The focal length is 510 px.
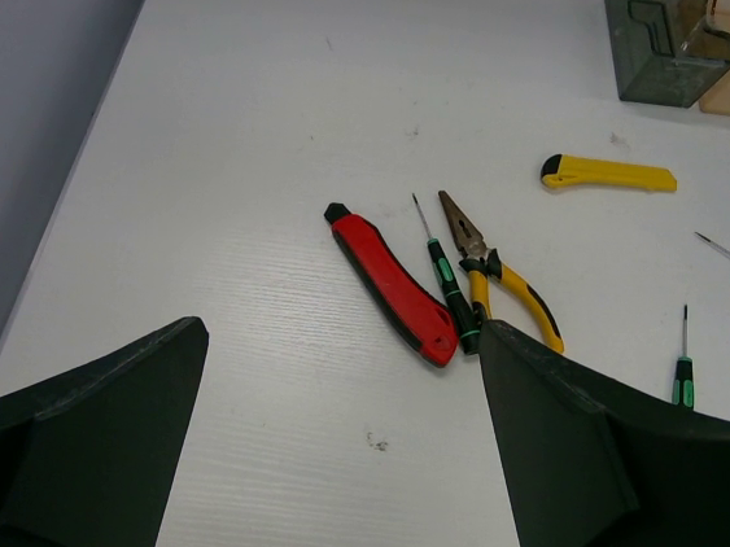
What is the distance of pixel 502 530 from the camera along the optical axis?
0.34 metres

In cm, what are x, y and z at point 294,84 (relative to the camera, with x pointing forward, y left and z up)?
(47.1, 6.6, 17.7)

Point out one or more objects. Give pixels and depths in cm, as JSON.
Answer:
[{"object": "red-handled cutter", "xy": [392, 287], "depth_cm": 37.4}, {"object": "black-green screwdriver", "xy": [444, 283], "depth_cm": 38.8}]

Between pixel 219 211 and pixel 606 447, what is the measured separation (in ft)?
1.26

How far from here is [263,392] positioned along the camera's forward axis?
36.4 centimetres

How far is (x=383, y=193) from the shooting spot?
433 millimetres

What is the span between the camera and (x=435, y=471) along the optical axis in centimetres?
35.2

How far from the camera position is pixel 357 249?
15.32 inches

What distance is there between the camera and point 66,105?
46.5 centimetres

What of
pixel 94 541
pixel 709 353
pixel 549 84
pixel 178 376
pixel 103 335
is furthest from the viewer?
pixel 549 84

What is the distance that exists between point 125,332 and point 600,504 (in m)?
0.37

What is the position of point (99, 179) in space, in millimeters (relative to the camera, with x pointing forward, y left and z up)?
(421, 224, 79)

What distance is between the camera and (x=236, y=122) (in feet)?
1.48

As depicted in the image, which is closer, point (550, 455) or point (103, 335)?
point (550, 455)

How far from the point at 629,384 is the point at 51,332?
1.431 feet

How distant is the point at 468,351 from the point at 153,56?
1.297ft

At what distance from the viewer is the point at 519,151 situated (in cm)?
45.9

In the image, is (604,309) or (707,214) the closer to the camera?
(604,309)
